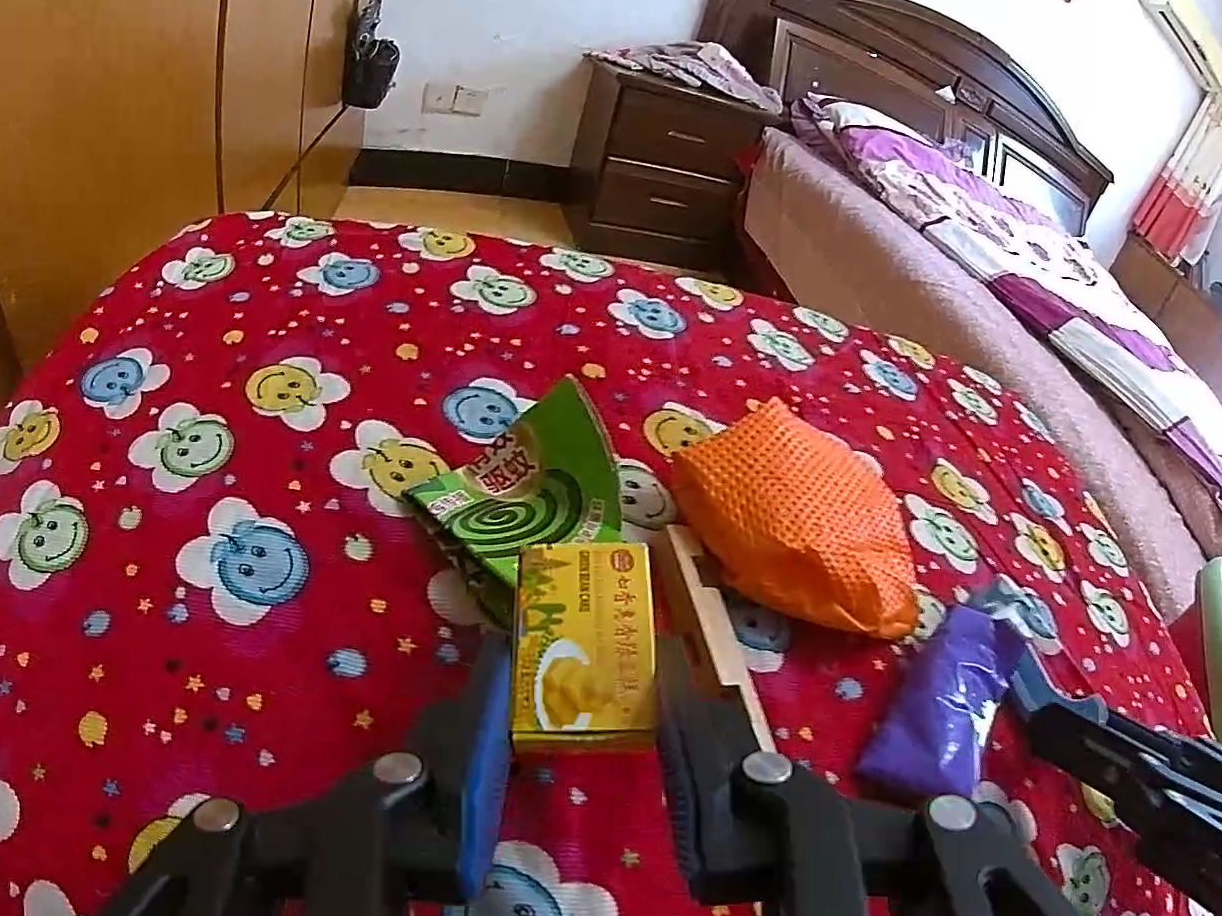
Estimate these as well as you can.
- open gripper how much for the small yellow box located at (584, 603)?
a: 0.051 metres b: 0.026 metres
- b
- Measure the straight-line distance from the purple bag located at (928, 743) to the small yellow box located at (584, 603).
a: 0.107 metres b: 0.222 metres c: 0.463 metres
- a
